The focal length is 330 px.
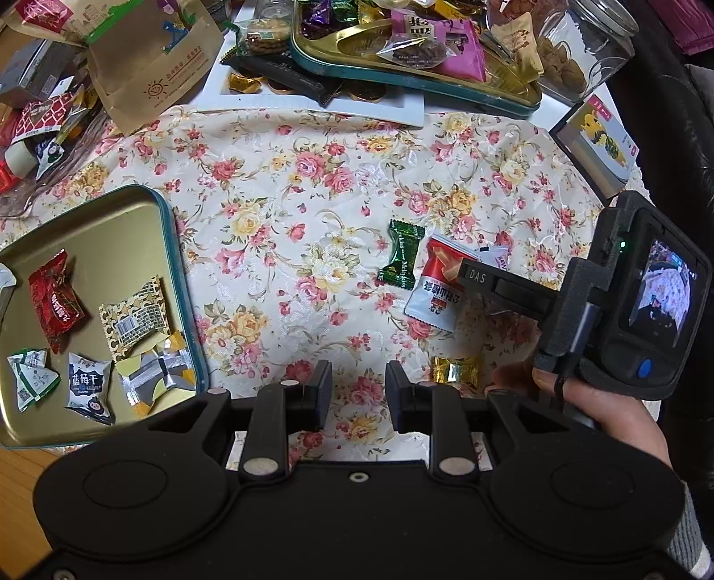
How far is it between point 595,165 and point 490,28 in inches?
8.31

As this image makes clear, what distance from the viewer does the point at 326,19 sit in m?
0.228

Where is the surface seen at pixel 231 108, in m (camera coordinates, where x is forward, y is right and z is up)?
(0.264, -0.122, 0.172)

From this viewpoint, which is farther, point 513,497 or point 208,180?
point 208,180

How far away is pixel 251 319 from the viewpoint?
26.0cm

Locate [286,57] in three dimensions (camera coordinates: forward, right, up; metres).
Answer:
(0.270, -0.074, 0.235)

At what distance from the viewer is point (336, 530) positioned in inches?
1.75

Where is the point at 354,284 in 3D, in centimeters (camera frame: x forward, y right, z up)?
(27.7, -0.5, 0.5)

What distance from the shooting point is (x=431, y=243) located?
11.14 inches

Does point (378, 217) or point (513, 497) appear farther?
point (378, 217)

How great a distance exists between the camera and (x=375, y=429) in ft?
0.859

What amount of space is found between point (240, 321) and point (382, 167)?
185mm

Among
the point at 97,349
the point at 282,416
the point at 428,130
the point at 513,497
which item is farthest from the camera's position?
the point at 428,130

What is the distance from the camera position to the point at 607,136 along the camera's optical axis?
32.0 centimetres

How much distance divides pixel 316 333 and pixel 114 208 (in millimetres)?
224

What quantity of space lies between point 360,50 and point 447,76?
9.1 centimetres

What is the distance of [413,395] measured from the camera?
0.341 ft

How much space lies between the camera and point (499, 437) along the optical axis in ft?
0.252

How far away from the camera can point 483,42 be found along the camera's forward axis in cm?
28.0

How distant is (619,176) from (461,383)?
0.325m

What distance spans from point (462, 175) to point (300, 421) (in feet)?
0.926

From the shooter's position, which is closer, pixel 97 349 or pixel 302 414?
pixel 302 414

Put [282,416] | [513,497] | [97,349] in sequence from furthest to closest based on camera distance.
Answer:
[97,349], [282,416], [513,497]
